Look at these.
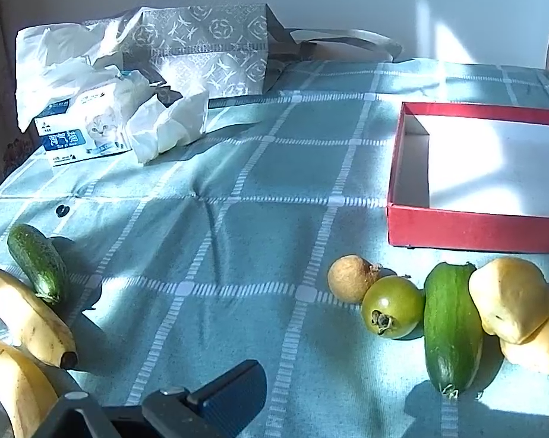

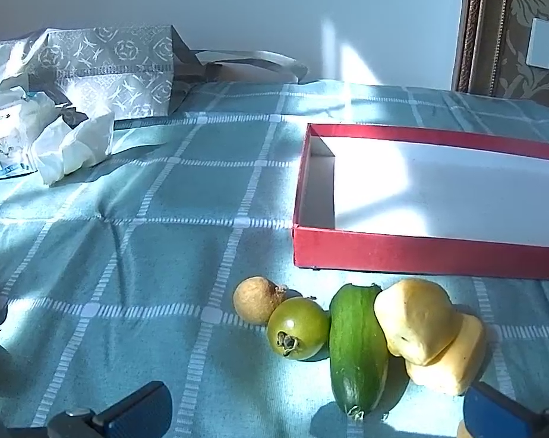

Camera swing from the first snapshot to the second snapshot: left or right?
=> right
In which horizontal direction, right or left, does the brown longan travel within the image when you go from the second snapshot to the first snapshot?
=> right
